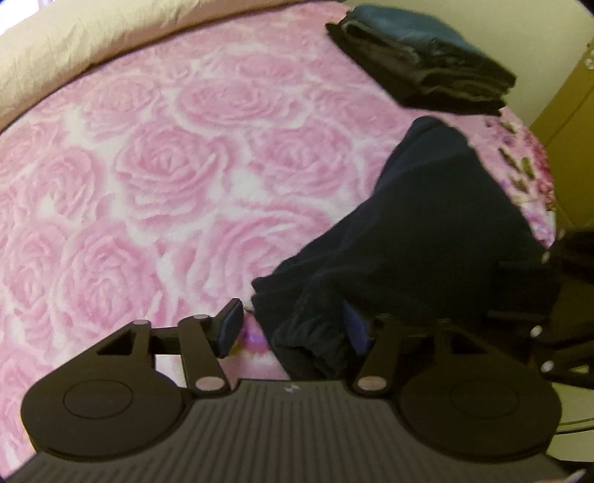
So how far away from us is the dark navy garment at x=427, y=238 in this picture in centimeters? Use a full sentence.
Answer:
The distance between the lens and the dark navy garment at x=427, y=238 is 17.6 centimetres.
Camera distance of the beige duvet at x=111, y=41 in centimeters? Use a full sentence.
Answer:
The distance between the lens and the beige duvet at x=111, y=41 is 29.6 centimetres.
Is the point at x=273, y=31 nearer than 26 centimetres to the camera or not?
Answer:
No.
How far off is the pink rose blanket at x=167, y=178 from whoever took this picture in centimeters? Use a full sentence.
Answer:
Measured from the camera, the pink rose blanket at x=167, y=178 is 23.7 centimetres away.
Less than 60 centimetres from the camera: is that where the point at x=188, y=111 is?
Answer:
Yes.
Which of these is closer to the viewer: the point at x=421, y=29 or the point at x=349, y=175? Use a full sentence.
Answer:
Between the point at x=421, y=29 and the point at x=349, y=175, the one closer to the camera is the point at x=349, y=175.
